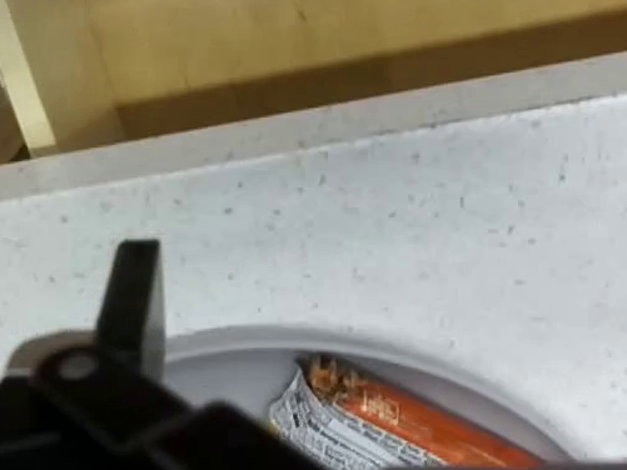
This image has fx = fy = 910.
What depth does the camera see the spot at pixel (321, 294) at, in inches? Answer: 12.9
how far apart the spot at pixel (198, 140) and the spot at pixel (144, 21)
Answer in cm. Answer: 13.7
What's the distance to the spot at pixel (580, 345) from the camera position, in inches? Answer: 13.1
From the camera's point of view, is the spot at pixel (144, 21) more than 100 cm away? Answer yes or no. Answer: No.
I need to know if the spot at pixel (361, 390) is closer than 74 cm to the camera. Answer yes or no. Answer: Yes.
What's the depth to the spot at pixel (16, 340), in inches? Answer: 13.5
